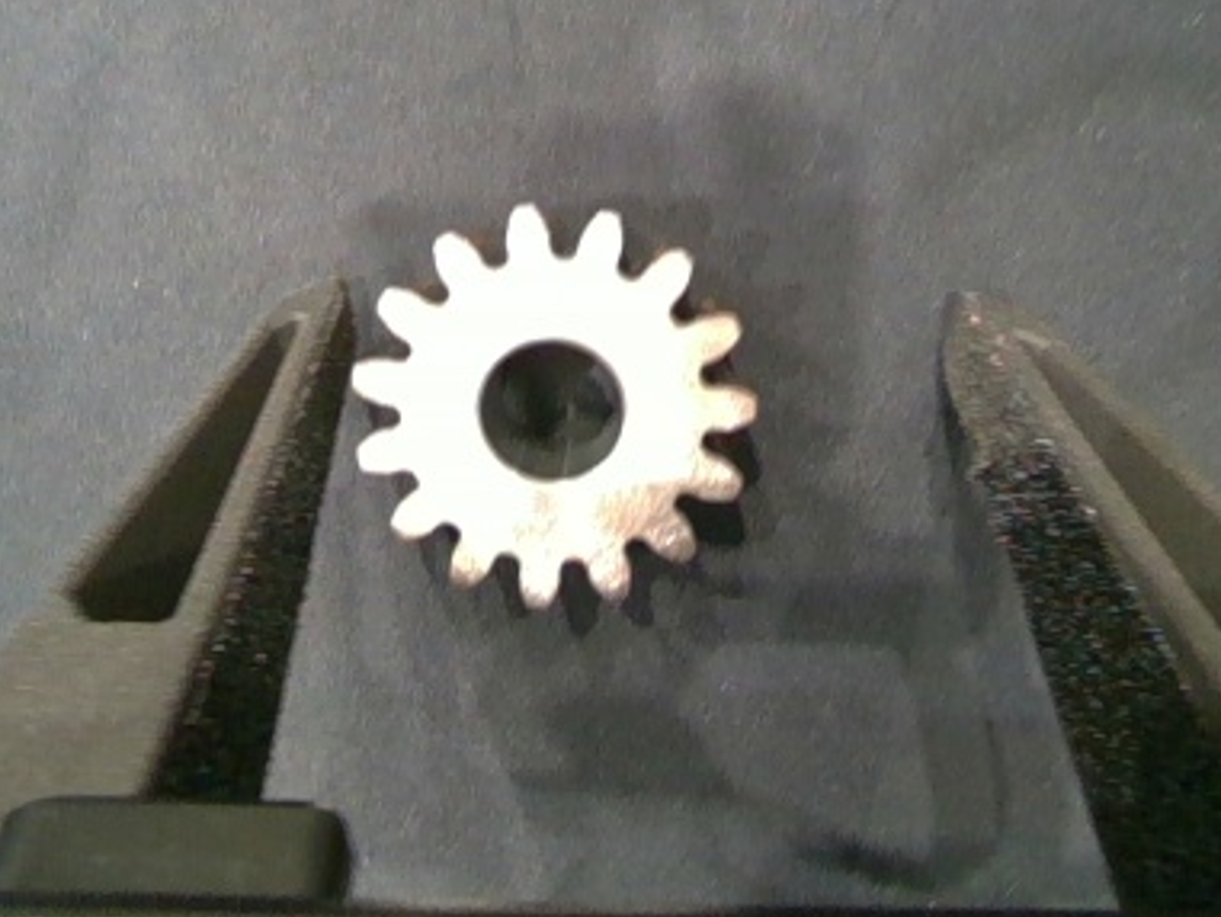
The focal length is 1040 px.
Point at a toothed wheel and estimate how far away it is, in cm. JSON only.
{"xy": [559, 405], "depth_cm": 12.6}
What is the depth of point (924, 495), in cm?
13.6
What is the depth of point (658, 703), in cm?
14.1
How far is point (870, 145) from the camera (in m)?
0.131
